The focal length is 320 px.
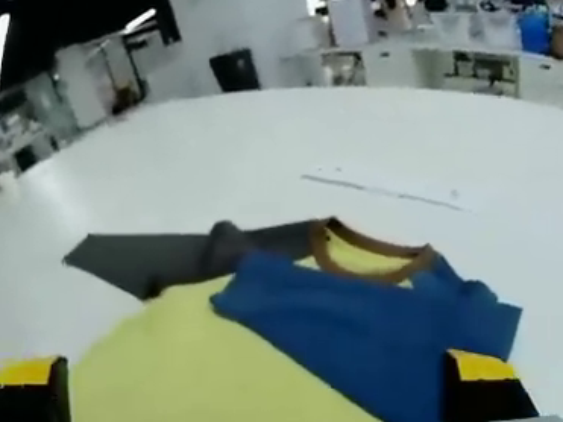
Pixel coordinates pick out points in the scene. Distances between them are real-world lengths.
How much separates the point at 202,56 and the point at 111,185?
9.209 ft

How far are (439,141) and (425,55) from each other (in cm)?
217.8

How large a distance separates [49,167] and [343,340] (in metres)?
1.557

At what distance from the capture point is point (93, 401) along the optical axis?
0.238m

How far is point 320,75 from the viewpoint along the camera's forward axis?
10.288 ft

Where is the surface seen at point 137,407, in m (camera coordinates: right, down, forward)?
(-0.128, 0.180, 0.232)

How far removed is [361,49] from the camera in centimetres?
214.2

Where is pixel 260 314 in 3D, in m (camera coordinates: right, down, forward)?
(-0.020, 0.102, 0.306)

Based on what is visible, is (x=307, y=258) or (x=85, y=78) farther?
(x=85, y=78)

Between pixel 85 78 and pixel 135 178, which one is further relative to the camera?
pixel 85 78

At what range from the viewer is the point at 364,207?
435mm

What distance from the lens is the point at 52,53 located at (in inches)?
163.43

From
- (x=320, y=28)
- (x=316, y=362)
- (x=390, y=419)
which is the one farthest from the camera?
(x=320, y=28)

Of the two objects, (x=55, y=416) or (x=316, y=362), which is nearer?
(x=55, y=416)

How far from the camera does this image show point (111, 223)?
1.838 ft

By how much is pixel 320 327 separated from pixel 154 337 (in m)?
0.175

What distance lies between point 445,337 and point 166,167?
708mm

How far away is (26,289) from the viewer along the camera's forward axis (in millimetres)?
428

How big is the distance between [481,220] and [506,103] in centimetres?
57.5

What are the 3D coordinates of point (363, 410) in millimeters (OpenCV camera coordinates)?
(65, 149, 205)

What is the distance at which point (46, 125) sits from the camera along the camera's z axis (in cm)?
444.9

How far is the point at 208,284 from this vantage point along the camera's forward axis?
36.1 centimetres

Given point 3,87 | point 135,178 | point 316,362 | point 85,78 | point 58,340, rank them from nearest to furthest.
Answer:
point 316,362 → point 58,340 → point 135,178 → point 3,87 → point 85,78
